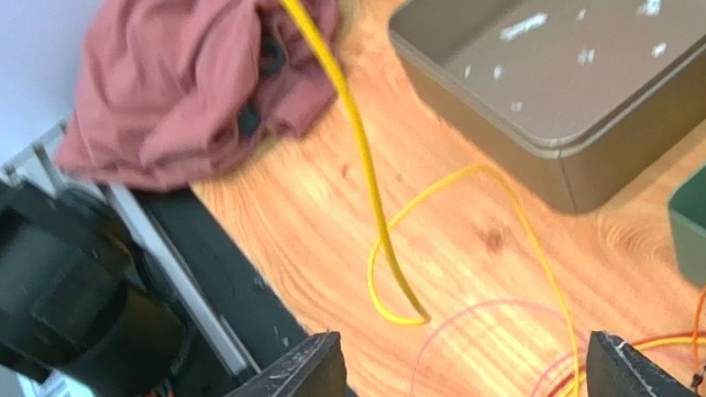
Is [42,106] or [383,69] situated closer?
[383,69]

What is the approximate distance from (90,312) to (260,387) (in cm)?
27.2

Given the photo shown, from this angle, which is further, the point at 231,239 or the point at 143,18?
the point at 143,18

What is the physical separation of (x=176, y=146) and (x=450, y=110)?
20.7 centimetres

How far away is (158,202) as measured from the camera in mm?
584

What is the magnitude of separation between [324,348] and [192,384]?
1.029 feet

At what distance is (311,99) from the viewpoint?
1.770 feet

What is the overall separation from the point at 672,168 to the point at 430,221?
5.74 inches

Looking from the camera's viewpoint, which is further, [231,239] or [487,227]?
[231,239]

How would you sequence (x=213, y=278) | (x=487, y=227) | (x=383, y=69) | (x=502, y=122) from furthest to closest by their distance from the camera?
(x=383, y=69)
(x=213, y=278)
(x=487, y=227)
(x=502, y=122)

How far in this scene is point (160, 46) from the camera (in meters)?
0.57

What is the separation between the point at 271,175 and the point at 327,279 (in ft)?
0.38

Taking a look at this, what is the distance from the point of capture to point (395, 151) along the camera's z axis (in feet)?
1.60

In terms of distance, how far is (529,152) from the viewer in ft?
1.21

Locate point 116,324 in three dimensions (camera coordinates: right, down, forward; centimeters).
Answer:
(-12.4, 6.8, 39.4)

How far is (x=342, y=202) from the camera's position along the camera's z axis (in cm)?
48.0

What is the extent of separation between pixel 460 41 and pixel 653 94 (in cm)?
18.8

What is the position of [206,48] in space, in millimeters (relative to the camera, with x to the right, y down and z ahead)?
(-103, -106, 548)

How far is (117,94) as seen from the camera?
58.8cm

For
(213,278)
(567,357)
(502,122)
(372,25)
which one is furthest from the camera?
(372,25)

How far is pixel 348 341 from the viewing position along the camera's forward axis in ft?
1.34

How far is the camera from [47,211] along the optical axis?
34.9 centimetres

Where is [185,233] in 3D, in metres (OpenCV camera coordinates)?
(-0.121, 0.027, 0.549)
